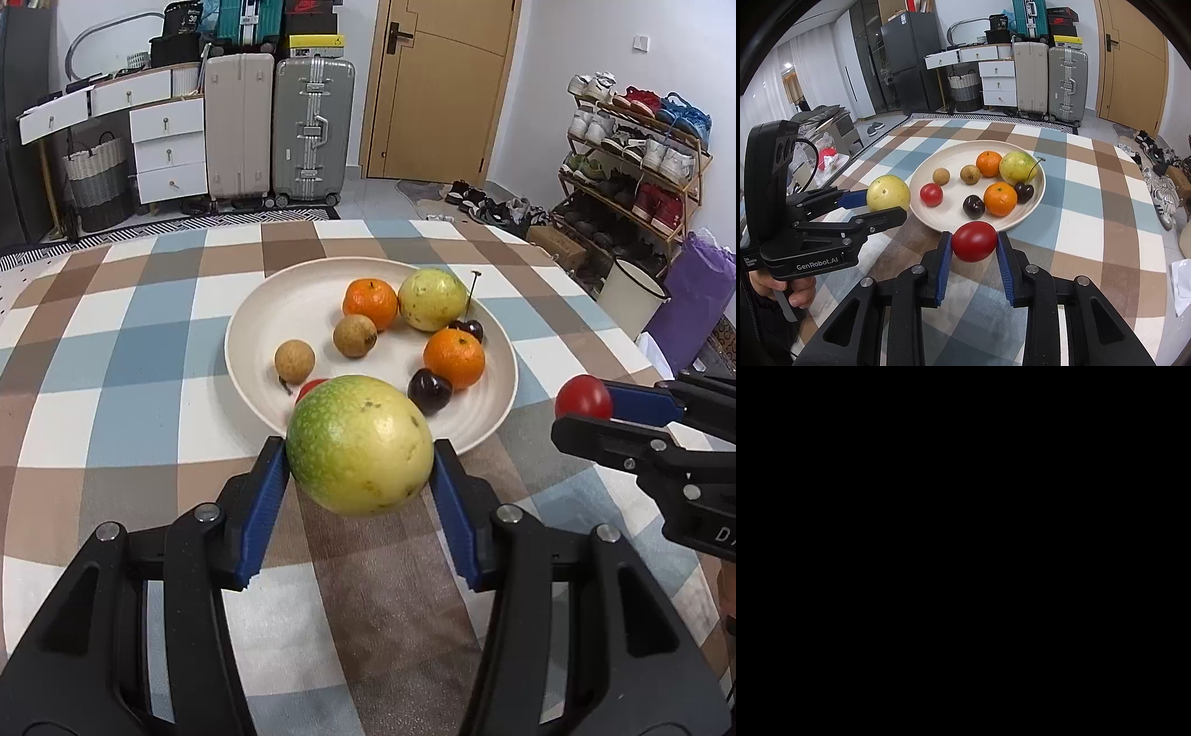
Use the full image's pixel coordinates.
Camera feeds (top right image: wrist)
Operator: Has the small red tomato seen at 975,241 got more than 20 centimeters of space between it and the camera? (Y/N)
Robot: N.
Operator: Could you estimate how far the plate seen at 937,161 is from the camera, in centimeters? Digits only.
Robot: 32.4
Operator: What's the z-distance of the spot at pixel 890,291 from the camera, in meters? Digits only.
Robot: 0.065
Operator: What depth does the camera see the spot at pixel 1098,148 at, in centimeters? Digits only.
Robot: 33.5
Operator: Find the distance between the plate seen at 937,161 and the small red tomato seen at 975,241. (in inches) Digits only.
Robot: 9.6
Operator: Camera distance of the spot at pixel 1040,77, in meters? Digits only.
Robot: 1.306
